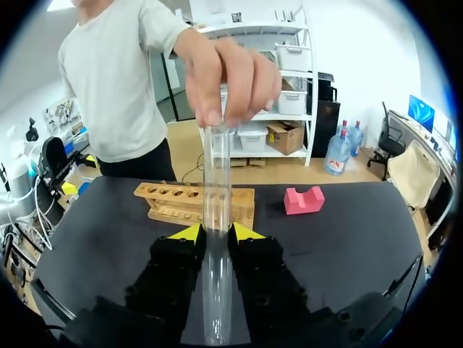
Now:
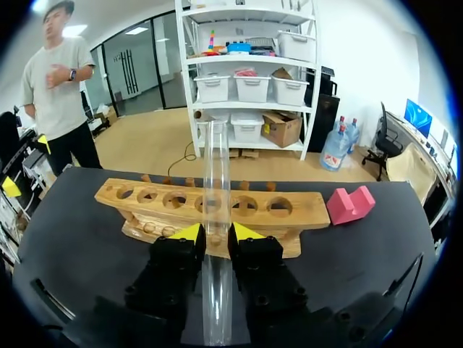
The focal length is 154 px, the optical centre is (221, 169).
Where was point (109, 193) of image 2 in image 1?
[143, 190]
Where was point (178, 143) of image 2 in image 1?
[191, 153]
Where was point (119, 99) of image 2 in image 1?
hidden
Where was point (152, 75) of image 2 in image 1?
[163, 87]
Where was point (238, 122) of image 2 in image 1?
[244, 133]
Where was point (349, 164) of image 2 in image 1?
[353, 167]
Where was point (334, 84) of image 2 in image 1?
[334, 89]
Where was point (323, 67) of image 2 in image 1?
[321, 74]
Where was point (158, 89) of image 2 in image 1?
[170, 101]
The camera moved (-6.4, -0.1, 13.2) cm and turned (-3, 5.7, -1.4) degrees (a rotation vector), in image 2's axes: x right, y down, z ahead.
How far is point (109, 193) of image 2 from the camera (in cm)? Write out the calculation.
Same point in image 1: (143, 190)
Lens distortion: too large to triangulate
Depth by eye: about 13.6 cm
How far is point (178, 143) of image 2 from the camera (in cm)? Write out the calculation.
Same point in image 1: (191, 153)
Lens distortion: small
Without the rotation = (191, 153) rotated by (3, -5.7, 1.4) degrees = (175, 143)
Disparity in x = 175 - 178 = -3 px, too small to triangulate
Depth by eye: about 191.2 cm
